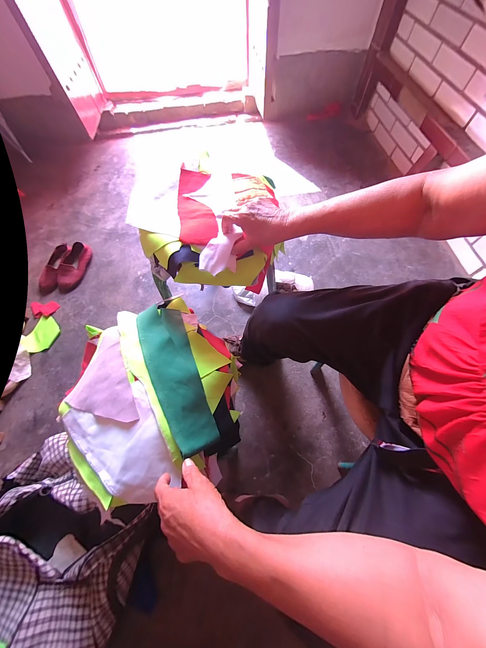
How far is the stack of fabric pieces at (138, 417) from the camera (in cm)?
46.7
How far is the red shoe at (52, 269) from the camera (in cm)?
91.9
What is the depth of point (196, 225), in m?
0.45
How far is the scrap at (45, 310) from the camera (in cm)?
87.1
